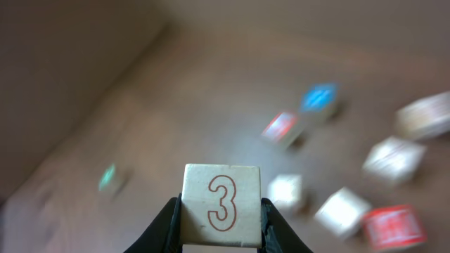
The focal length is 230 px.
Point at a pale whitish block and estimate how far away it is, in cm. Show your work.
Pixel: (221, 195)
Edge pixels: (182, 203), (260, 207)
Span in the image = sqrt((260 - 182)^2 + (207 - 203)^2) = 78 px
Real span: about 3.0 cm
Depth = focal length * real span / span in the image = 230 * 3.0 / 78 = 8.8 cm
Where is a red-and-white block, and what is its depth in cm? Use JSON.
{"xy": [394, 231], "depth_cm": 19.6}
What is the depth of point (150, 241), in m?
0.060
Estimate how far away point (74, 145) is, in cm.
66.2
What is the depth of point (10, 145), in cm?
65.4
